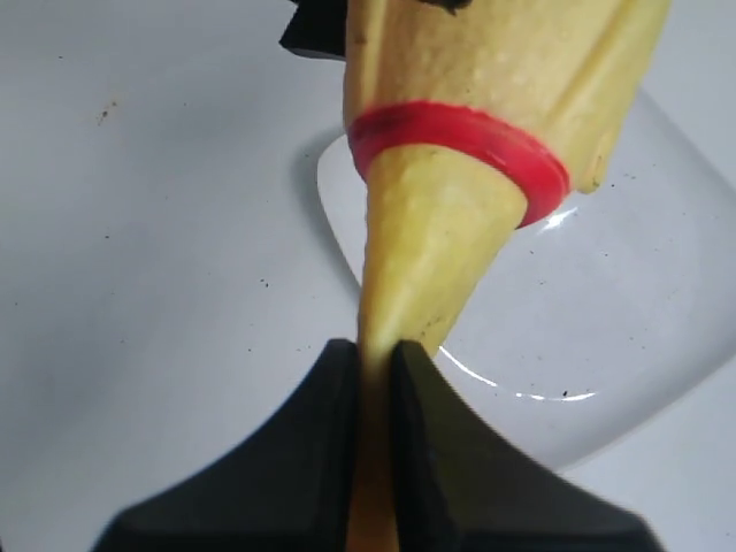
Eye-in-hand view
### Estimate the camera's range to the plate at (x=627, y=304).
35.1 cm.

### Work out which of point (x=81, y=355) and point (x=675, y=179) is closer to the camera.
Point (x=81, y=355).

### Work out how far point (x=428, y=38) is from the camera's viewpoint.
12.1 cm.

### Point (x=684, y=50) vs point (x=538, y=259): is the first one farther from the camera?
Yep.

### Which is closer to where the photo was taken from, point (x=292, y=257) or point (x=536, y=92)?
Point (x=536, y=92).

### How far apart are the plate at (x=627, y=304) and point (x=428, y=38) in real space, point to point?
28.3 cm.

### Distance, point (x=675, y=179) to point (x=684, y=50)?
11.2 cm.

